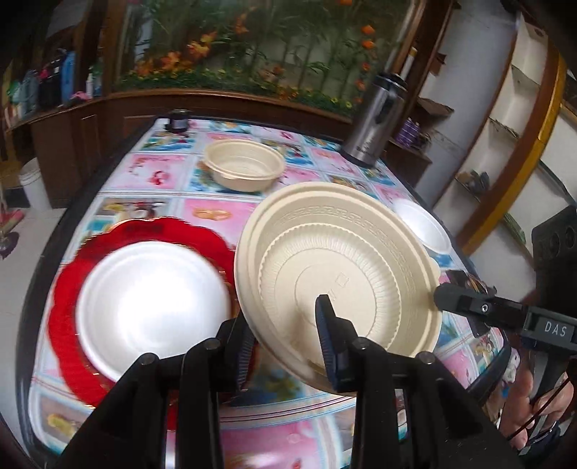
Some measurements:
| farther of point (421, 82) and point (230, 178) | point (421, 82) |
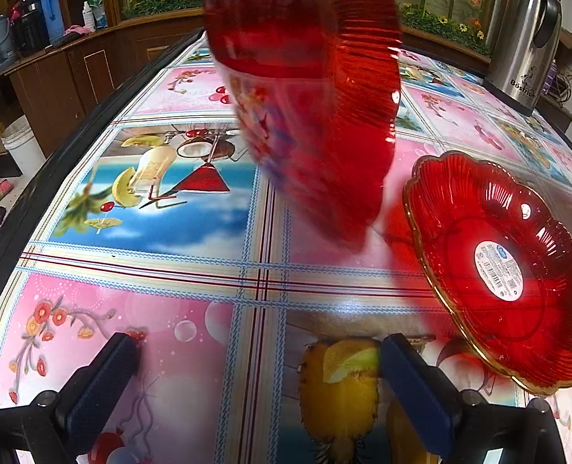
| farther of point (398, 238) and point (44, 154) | point (44, 154) |
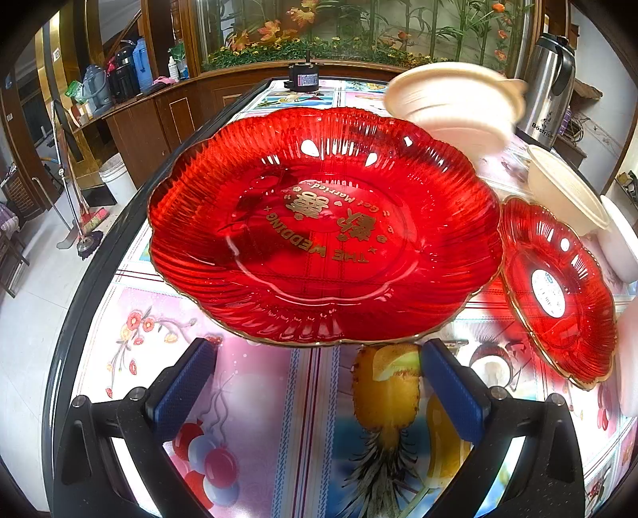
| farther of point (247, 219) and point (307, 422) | point (247, 219) |
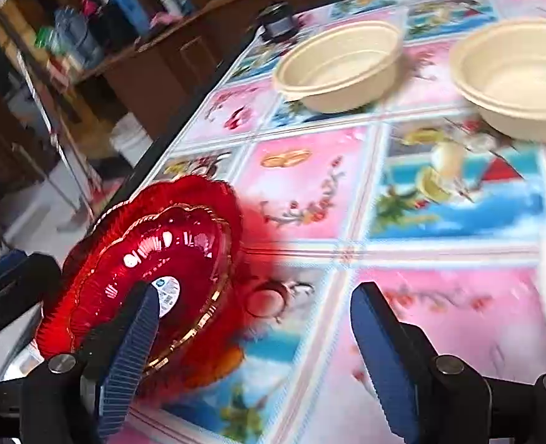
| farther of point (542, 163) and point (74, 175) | point (74, 175) |
